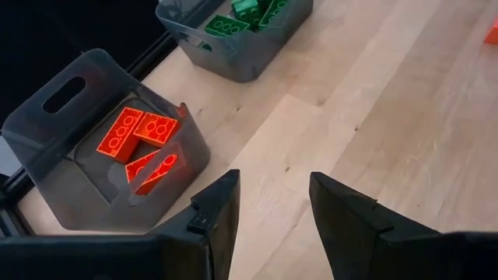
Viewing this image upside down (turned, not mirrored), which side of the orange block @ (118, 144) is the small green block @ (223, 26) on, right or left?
Left
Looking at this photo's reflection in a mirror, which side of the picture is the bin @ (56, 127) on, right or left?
Right
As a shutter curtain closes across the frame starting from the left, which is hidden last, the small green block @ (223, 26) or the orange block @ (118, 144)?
The small green block
